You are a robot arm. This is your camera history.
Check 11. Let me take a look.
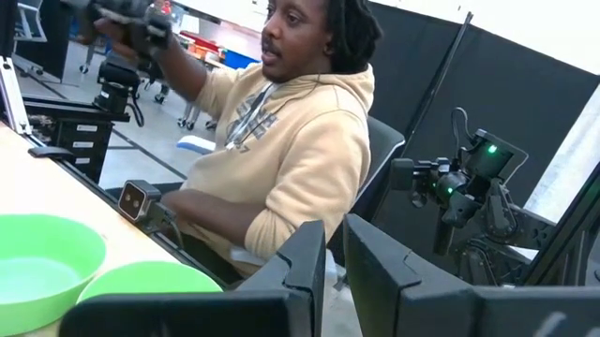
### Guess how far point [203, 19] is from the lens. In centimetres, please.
333.4

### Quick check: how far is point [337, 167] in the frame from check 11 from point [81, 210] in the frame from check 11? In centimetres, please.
37.1

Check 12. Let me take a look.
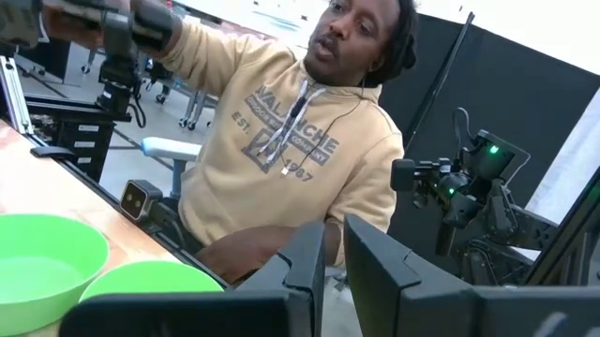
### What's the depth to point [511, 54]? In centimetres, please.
136.5

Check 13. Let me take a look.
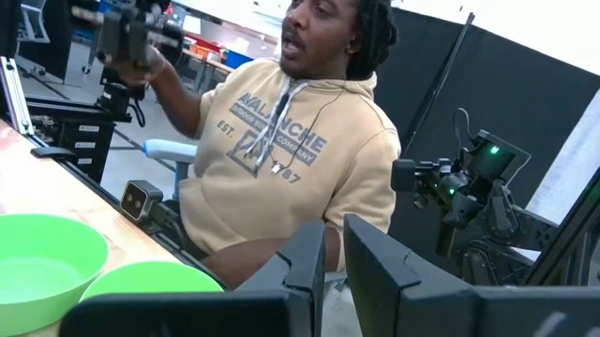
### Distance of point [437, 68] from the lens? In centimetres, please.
142.1

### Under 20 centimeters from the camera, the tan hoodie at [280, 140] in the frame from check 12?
no

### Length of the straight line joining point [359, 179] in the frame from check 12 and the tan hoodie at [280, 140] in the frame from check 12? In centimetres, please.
14.7

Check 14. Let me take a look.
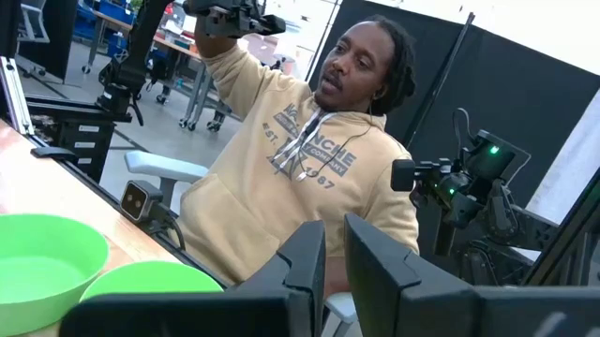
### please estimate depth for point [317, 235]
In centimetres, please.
8.7

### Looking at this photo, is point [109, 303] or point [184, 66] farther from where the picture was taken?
point [184, 66]

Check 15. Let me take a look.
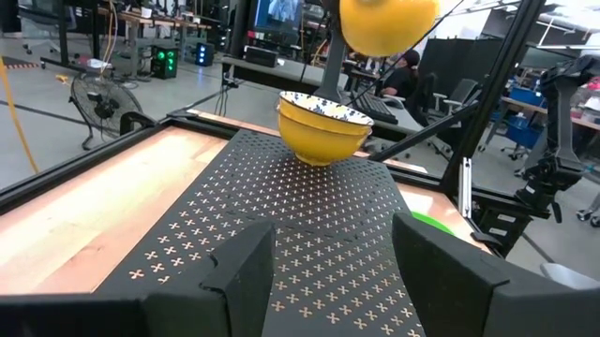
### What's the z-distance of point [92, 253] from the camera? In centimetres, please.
35.5

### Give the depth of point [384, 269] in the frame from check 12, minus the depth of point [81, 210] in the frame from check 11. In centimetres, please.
-35.2

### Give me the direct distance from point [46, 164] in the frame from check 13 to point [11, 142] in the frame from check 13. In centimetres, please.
8.6

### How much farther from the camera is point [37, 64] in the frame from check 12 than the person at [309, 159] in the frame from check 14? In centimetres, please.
270.1

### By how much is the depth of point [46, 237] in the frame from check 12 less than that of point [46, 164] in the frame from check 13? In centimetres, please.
16.6

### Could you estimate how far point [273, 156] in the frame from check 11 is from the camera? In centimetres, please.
50.8

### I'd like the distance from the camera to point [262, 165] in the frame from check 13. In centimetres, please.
50.2

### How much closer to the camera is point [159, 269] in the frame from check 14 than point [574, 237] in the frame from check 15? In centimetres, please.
261.8

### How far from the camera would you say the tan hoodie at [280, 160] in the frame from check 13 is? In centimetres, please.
49.7

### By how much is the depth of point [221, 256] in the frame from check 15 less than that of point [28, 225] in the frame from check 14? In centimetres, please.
23.8

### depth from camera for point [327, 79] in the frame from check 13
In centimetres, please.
54.6

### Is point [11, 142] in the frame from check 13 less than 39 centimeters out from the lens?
no

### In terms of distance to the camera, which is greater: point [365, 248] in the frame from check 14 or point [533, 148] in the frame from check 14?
point [533, 148] in the frame from check 14

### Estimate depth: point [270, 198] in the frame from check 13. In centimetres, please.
48.7

